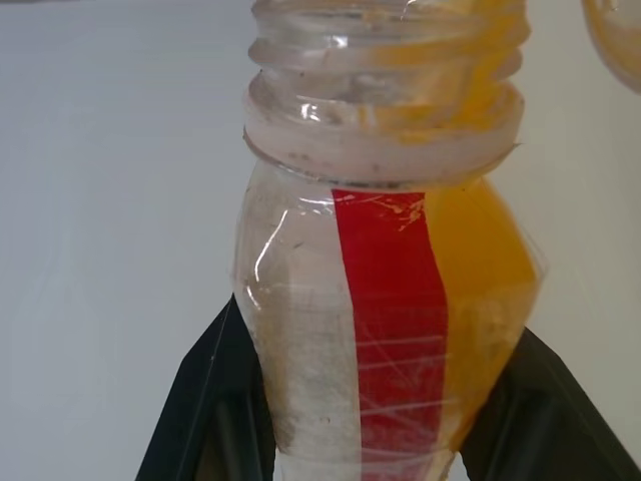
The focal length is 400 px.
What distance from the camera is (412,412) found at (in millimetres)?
63

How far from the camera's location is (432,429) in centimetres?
6.5

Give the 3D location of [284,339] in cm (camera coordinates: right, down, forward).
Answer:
(-0.6, 1.5, 6.3)

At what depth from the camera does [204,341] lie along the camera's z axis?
0.218 feet

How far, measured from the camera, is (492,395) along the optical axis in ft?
0.213

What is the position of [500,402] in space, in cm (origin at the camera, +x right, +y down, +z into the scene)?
(2.9, 2.6, 6.4)

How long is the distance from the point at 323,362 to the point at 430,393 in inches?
0.69

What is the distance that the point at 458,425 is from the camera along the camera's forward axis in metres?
0.066

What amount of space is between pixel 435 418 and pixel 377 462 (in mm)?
14

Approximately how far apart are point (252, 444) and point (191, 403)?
0.014 metres

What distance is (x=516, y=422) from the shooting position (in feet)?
0.206

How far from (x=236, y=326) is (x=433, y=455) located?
0.134 feet

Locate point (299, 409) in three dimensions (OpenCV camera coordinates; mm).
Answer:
(-4, 28, 66)

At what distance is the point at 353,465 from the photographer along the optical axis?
0.230 ft

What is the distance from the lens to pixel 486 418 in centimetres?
6.6

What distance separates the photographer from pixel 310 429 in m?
0.068
